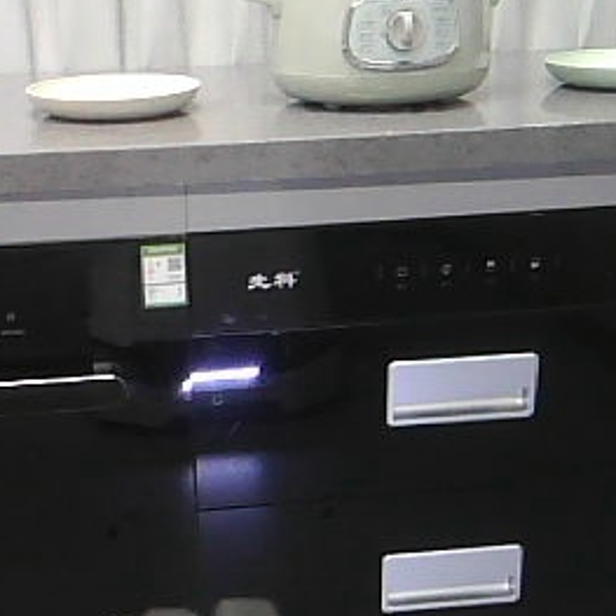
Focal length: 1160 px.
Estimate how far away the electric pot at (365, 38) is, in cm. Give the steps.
Actual span ~ 23.0 cm
Edges: (274, 42), (490, 33)
Apparent span = sqrt((490 - 274)**2 + (42 - 33)**2) = 216 px
Distance = focal length * actual span / apparent span = 1160 * 23.0 / 216 = 123.5 cm
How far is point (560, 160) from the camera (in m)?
1.158
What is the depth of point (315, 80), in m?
1.246
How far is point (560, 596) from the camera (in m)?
1.384
